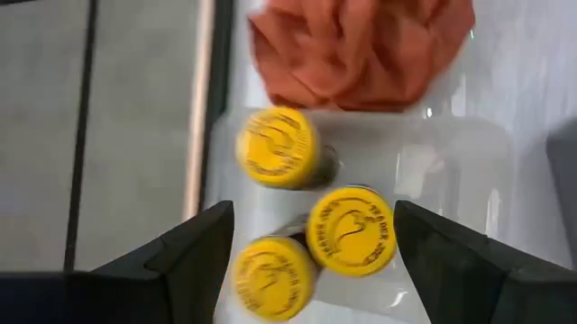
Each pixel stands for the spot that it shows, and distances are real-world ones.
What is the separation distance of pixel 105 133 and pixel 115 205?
0.376 metres

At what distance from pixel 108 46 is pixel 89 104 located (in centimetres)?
32.5

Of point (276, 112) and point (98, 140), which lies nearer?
point (276, 112)

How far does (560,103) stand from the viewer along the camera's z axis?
8.72 inches

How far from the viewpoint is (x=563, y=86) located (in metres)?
0.222

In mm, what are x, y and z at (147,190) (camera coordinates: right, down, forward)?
(-686, 123, 1395)

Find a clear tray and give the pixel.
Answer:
(451, 171)

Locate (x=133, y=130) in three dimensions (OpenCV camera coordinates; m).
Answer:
(-0.775, -0.172, 1.437)

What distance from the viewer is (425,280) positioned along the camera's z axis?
0.086 meters

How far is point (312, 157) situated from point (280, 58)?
14.8cm

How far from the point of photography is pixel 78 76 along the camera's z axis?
1577mm

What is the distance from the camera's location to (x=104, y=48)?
1532 millimetres

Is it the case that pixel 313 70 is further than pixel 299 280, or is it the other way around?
pixel 313 70

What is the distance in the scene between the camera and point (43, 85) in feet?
5.435

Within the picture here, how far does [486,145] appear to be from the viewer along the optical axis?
0.769ft

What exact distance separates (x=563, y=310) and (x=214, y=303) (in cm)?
8.0

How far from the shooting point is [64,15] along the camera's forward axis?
1640 mm

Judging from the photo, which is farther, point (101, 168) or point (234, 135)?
point (101, 168)
